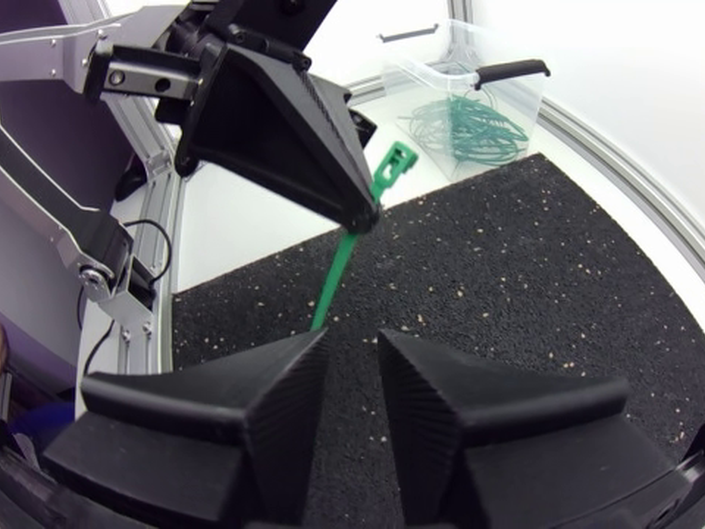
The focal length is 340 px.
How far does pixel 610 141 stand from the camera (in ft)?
1.298

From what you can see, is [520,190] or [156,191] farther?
[156,191]

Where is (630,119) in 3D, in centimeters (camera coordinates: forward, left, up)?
(33.6, -42.0, 21.2)

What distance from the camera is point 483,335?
303 millimetres

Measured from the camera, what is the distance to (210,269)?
0.450 meters

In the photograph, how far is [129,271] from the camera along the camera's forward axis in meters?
0.350

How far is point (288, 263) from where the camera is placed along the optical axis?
41.0 centimetres

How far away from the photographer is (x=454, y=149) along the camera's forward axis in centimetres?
41.1

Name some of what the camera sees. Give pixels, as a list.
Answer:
- transparent bin (530, 103)

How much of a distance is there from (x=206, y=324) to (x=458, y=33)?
0.620 meters

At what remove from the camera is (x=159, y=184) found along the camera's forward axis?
0.580m

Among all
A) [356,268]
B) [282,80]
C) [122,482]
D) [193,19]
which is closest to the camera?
[122,482]

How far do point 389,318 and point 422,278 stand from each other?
5.8 cm

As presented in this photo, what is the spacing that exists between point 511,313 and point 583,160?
33.2cm

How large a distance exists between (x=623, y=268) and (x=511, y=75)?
260 millimetres

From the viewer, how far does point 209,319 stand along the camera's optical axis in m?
0.384

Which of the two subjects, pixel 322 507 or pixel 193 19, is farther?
pixel 322 507

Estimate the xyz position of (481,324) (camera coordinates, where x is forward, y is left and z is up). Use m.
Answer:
(0.311, -0.127, -0.060)
